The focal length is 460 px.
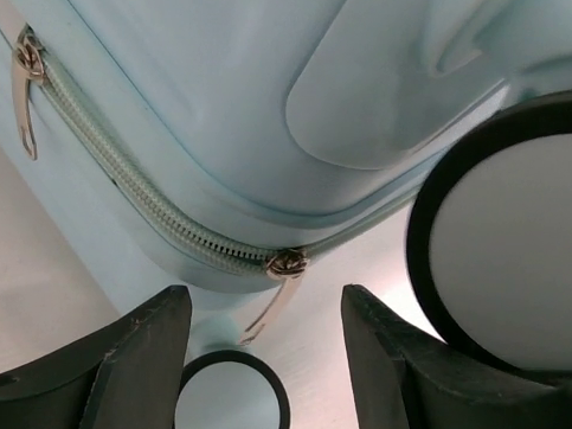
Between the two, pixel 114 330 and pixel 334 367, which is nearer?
pixel 114 330

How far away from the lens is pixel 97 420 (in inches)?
2.99

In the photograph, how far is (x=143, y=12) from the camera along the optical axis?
0.11 metres

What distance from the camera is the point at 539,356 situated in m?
0.09

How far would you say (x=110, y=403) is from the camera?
3.24 inches

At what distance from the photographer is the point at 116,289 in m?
0.22

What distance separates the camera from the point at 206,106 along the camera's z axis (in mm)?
112

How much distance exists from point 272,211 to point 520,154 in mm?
68

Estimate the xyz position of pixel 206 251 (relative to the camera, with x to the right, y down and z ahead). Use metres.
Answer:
(-0.024, 0.011, 0.140)

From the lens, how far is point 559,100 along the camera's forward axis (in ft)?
0.24

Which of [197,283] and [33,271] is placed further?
[33,271]

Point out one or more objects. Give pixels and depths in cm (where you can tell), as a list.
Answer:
- small black-rimmed wheel (229, 417)
- zipper (137, 177): 14.1 cm

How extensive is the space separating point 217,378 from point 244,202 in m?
0.13

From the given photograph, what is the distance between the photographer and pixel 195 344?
0.761ft

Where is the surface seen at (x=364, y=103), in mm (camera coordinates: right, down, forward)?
(17, -24, 104)

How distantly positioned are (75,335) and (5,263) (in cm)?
5.0

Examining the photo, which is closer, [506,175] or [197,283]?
[506,175]

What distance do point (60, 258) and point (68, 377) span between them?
18.7cm
